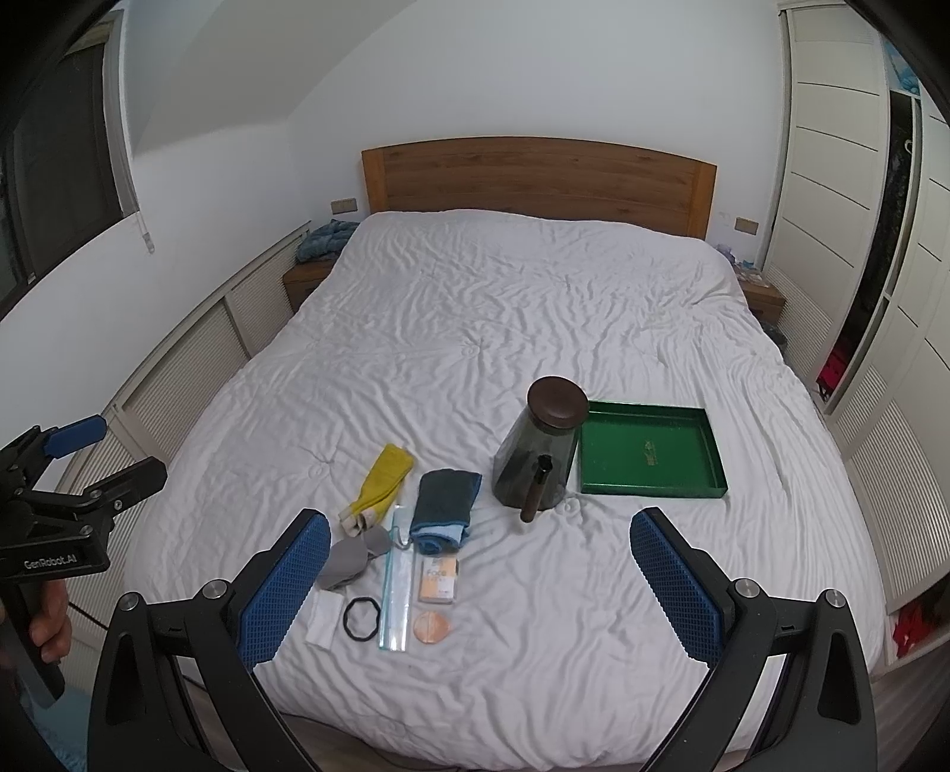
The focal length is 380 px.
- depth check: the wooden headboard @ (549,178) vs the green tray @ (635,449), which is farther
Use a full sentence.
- For the wooden headboard @ (549,178) versus the green tray @ (635,449), the deeper object is the wooden headboard.
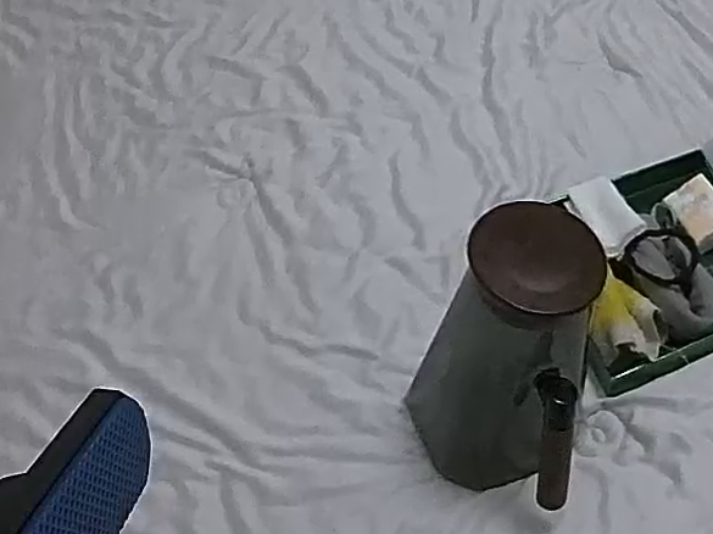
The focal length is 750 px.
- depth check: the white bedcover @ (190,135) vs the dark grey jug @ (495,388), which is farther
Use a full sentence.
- For the white bedcover @ (190,135) versus the dark grey jug @ (495,388), the deeper object is the white bedcover.
